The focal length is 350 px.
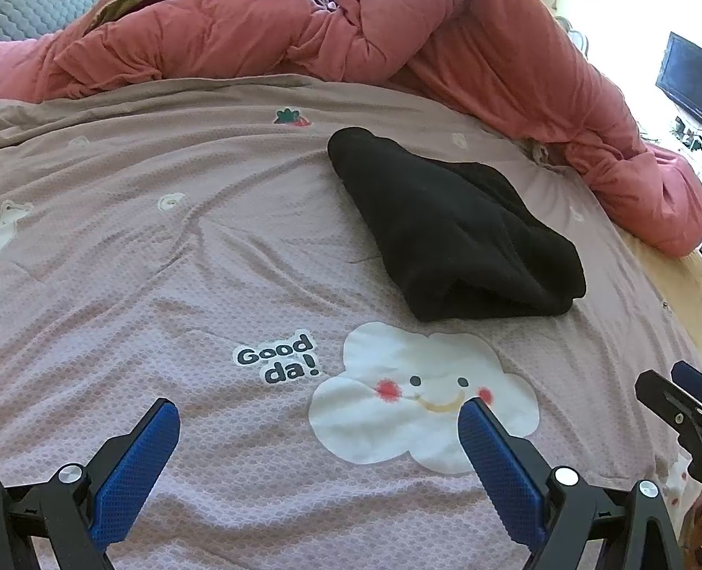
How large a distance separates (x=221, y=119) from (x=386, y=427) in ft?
1.433

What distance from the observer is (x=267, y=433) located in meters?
0.158

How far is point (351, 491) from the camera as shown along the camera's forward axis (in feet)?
0.480

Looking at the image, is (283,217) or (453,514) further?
(283,217)

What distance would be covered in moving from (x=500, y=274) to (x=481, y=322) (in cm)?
4.3

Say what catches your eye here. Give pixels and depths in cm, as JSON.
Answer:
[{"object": "lilac bedspread", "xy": [104, 300], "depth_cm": 19.6}, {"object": "black fleece garment", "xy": [451, 231], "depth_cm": 23.1}]

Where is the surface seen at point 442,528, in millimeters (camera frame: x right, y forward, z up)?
(50, 139, -121)

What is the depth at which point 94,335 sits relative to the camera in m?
0.172

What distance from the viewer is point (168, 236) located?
256 mm

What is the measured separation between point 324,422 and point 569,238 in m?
0.433

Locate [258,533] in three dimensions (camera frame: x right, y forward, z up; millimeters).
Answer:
(-39, 120, -110)

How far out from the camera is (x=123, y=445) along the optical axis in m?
0.069

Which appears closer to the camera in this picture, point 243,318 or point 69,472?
point 69,472

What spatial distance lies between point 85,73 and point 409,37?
1.806ft

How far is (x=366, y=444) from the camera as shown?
0.548ft

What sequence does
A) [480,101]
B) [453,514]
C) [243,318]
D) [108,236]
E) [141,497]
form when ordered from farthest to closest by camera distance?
[480,101], [108,236], [243,318], [453,514], [141,497]

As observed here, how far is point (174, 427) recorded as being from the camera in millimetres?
96

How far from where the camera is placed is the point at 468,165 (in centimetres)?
37.4
